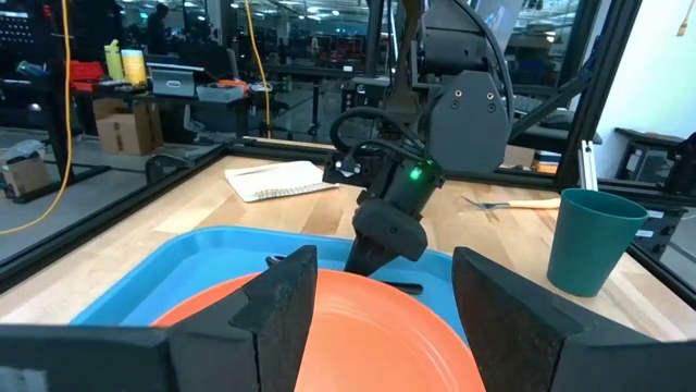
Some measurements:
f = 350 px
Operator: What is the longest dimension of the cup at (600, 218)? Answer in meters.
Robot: 0.125 meters
